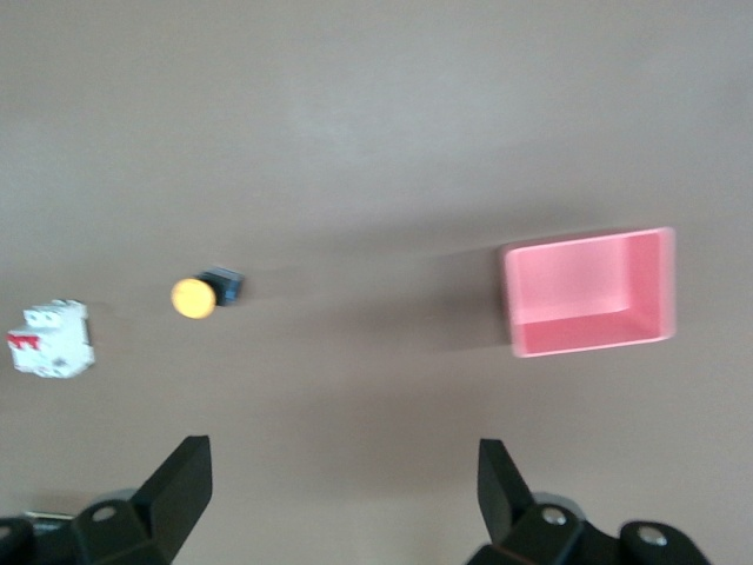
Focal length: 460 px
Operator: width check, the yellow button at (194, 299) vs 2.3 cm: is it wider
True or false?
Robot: True
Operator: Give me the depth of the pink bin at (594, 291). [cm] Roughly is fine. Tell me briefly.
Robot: Maybe 49 cm.
